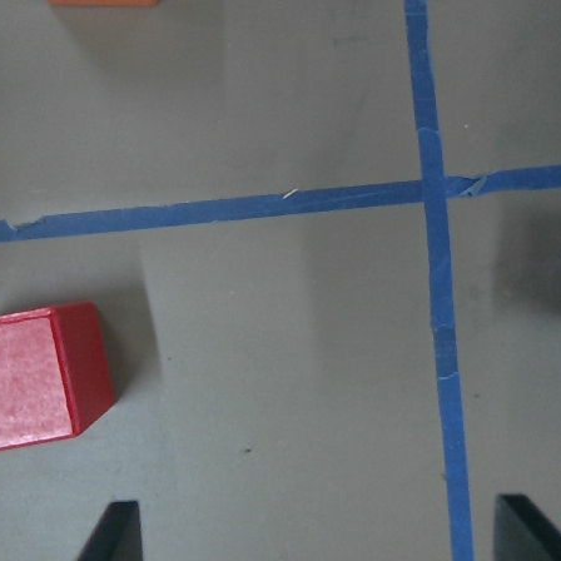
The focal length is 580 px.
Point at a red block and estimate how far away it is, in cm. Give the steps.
Pixel: (21, 376)
Edge pixels: (11, 314), (36, 442)
Size in the image = √((36 − 11)² + (442 − 314)²) = 130 px
True size ≈ 4.8 cm
Depth = focal length × true size / size in the image = 580 × 4.8 / 130 = 21.4 cm
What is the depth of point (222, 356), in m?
0.260
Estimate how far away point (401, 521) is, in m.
0.264
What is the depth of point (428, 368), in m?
0.260
